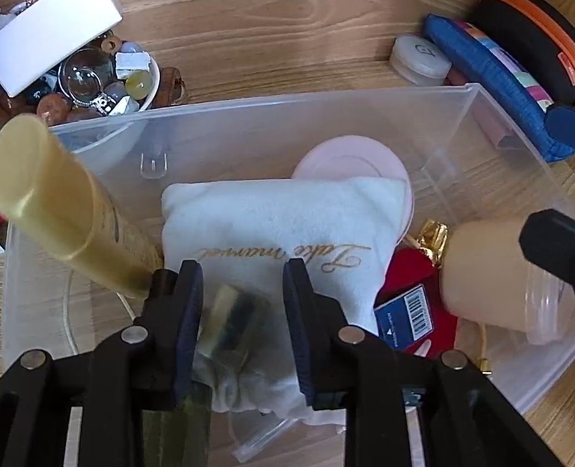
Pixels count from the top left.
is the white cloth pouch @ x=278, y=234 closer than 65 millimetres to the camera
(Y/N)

N

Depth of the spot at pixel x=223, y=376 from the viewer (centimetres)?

Roughly 11.3 centimetres.

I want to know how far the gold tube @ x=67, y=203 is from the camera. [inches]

Its depth is about 3.0 inches.

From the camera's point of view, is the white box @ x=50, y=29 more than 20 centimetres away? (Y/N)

N

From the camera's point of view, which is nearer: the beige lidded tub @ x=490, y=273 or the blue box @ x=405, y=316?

Going with the beige lidded tub.

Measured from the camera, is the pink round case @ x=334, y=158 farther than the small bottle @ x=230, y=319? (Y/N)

Y

